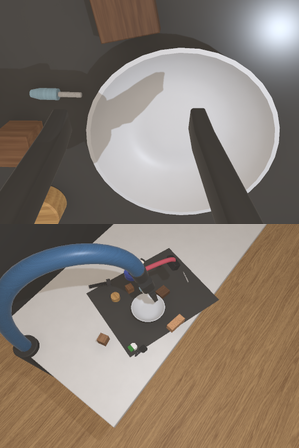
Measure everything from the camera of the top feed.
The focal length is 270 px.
Operator: Range to the cylinder at (51, 211)?
[A] 14 cm
[B] 39 cm
[C] 23 cm
[D] 66 cm
Robot: [C]
Operator: For the plug at (52, 93) and the block at (124, 10), how much farther from the camera is the first?
[A] 4 cm
[B] 2 cm
Robot: [A]
Operator: I need the actual distance from the bowl at (157, 123) to the cube at (15, 141), not the on-screen one.
[A] 20 cm
[B] 67 cm
[C] 36 cm
[D] 11 cm
Robot: [D]
Operator: The bowl at (157, 123) is how far from the camera?
[A] 15 cm
[B] 21 cm
[C] 30 cm
Robot: [B]
